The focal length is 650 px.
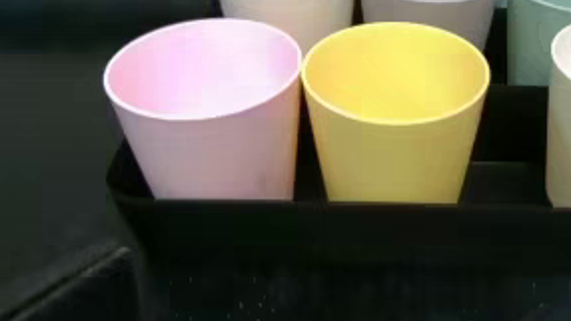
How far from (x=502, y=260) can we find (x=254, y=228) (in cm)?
10.4

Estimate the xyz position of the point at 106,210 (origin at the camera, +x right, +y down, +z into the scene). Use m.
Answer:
(-0.082, 0.023, 0.333)

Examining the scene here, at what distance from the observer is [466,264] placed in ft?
0.896

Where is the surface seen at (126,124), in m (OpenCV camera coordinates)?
(-0.058, -0.014, 0.258)

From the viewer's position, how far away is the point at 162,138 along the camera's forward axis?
0.822 ft

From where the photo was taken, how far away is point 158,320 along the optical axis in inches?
10.86

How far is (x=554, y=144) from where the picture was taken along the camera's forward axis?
0.266 metres

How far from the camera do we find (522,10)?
30.5 centimetres

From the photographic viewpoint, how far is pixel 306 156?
0.318 m

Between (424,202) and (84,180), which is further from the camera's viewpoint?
(84,180)

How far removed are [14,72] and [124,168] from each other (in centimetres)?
18.8

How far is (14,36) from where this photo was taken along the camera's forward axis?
1.571ft

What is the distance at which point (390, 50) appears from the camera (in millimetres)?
282

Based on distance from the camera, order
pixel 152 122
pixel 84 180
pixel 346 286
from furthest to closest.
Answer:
pixel 84 180 → pixel 346 286 → pixel 152 122

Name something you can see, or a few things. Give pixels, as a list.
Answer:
- pink cup (202, 108)
- yellow cup (394, 110)

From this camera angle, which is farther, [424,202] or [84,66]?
[84,66]

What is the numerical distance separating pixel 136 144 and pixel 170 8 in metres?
0.254

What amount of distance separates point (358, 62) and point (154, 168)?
0.311 ft
